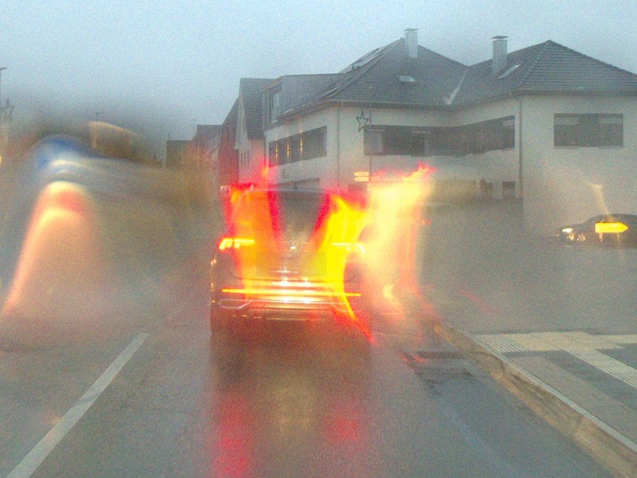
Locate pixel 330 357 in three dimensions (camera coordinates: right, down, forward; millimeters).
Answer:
(120, 1127, 9314)

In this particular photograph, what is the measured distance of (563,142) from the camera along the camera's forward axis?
49648mm

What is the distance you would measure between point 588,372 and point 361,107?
4801cm

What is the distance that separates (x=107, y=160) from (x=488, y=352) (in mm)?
4833

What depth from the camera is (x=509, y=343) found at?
9195 mm

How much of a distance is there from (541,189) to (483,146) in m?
6.01

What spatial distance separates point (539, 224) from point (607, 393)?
43724 mm

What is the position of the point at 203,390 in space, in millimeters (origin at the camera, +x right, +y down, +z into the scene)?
(-933, 1159, 7507)

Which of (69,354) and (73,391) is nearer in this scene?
(73,391)

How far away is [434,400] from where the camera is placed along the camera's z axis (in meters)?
7.28

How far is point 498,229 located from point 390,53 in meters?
17.8

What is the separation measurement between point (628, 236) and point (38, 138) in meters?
32.1

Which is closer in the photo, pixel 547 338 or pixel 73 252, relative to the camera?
pixel 547 338

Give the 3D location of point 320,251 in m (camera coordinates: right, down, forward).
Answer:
(0.02, 0.13, 9.58)

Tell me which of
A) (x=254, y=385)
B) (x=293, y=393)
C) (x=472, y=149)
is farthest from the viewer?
(x=472, y=149)

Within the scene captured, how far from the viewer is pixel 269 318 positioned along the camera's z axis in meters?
9.47

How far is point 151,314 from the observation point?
11.6 meters

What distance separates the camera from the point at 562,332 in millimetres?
9935

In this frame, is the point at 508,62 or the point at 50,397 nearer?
the point at 50,397

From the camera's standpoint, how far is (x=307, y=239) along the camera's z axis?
9573mm

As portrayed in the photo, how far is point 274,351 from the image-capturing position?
9.50 metres

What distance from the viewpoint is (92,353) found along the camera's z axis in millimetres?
9059

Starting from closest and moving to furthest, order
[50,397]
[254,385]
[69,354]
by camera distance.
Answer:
[50,397] → [254,385] → [69,354]
